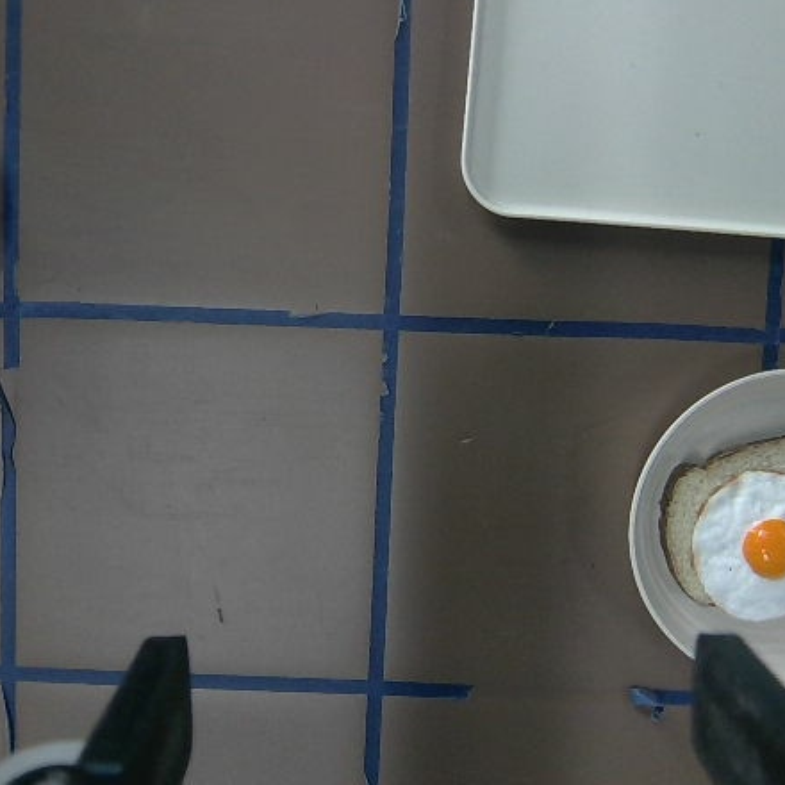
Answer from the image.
Aligning the TCP with the fried egg requires a shift to the right.
From the viewpoint of this photo, the fried egg is 497 mm away.
